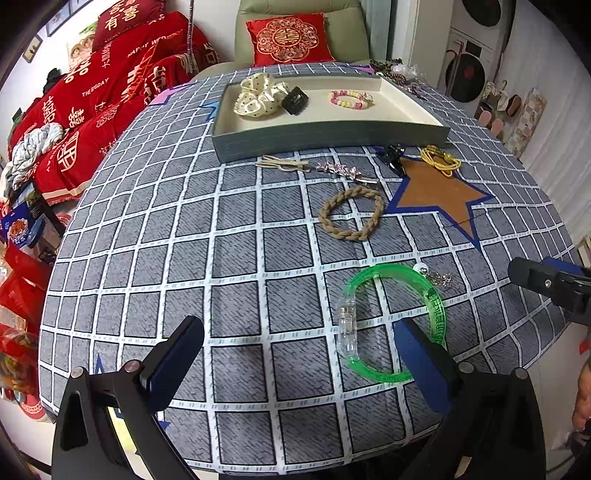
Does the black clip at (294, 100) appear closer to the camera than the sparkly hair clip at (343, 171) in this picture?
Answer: No.
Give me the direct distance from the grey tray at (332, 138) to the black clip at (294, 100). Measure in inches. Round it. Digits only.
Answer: 4
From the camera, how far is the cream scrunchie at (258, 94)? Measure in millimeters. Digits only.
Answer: 277
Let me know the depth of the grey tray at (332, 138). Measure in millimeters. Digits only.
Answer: 219
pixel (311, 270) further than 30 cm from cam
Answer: No.
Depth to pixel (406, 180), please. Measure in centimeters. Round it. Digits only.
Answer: 20
